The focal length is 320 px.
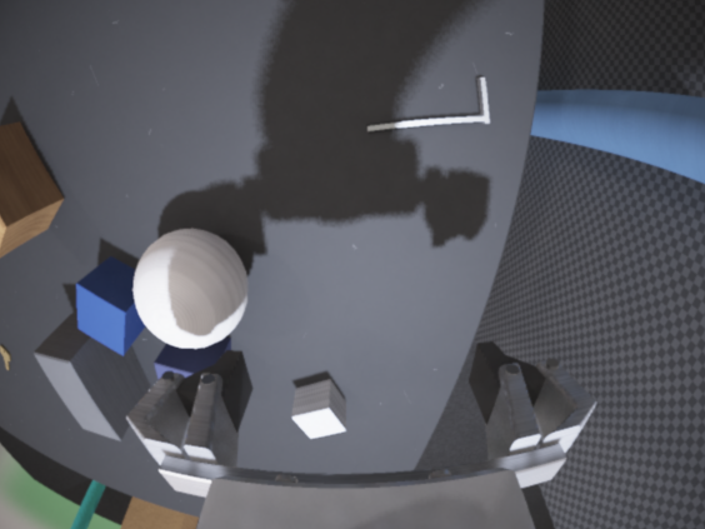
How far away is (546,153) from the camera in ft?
1.901

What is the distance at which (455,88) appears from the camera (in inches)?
5.09

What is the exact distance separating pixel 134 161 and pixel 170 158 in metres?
0.024

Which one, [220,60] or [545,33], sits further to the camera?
[545,33]

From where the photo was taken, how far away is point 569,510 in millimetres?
350

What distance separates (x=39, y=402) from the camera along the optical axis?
0.811 ft

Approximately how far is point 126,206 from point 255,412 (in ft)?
0.560

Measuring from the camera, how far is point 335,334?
0.188m

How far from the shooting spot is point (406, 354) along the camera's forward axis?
19.6cm

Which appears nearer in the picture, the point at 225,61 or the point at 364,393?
the point at 225,61

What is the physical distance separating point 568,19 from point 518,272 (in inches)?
23.35

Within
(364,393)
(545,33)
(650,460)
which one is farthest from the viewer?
(545,33)

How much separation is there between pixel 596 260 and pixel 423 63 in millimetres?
492

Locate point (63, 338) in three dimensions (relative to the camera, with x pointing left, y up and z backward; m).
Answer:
(0.187, -0.048, -0.145)

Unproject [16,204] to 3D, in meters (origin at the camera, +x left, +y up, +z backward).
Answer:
(0.186, 0.034, -0.107)

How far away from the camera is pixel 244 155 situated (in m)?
0.142

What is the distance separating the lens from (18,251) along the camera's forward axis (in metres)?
0.158

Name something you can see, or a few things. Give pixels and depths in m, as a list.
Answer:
- cube [319,409]: 0.183 m
- hex key [439,119]: 0.132 m
- block [109,305]: 0.136 m
- ball [190,288]: 0.116 m
